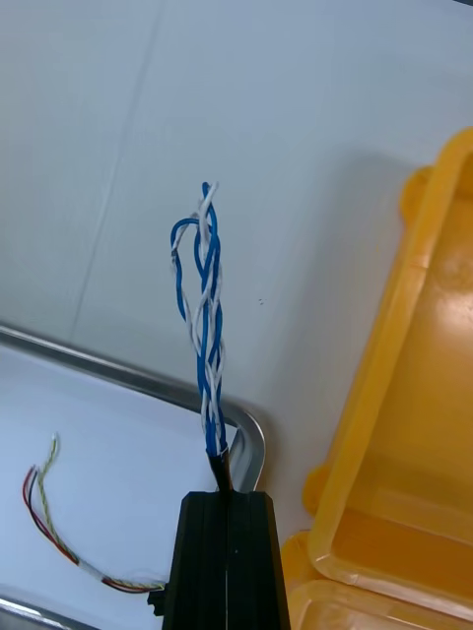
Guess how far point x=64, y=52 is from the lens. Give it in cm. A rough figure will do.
30 cm
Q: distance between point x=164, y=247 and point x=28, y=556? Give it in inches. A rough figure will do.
11 in
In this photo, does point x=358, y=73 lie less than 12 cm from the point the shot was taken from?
No
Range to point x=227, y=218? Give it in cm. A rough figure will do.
31 cm
